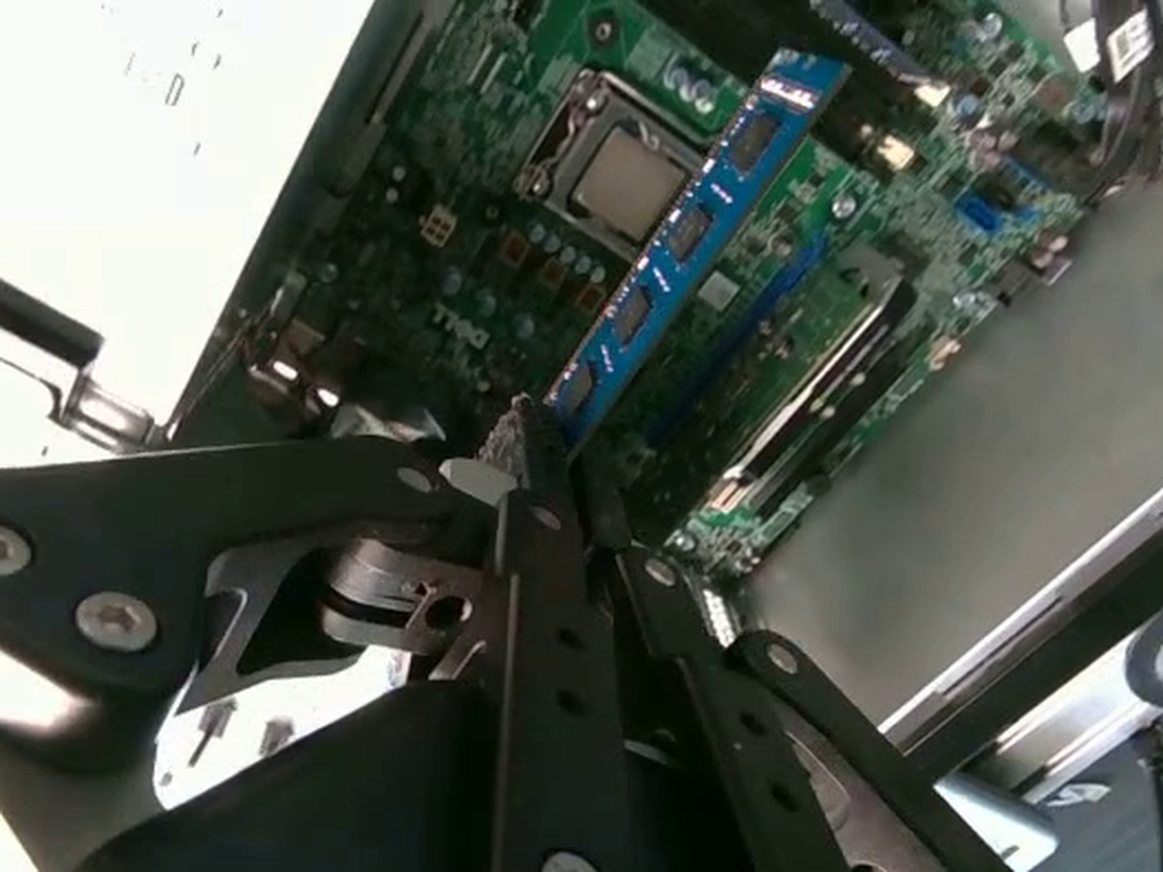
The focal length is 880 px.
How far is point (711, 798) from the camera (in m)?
0.087
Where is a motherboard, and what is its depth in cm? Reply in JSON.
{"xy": [468, 199], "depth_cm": 33.9}
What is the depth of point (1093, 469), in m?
0.279
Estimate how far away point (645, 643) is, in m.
0.112
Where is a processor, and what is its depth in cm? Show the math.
Location: (619, 171)
Endpoints: (604, 224), (651, 149)
Size in the image = sqrt((651 - 604)^2 + (224 - 149)^2) = 89 px
Physical size ≈ 3.1 cm
Depth = focal length * physical size / size in the image = 880 * 3.1 / 89 = 30.7 cm
